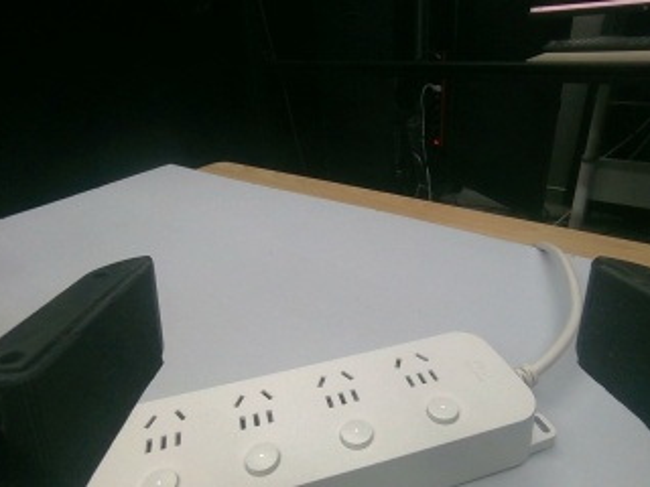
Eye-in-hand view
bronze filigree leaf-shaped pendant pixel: Not in frame.
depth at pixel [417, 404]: 212mm.
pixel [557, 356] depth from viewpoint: 252mm.
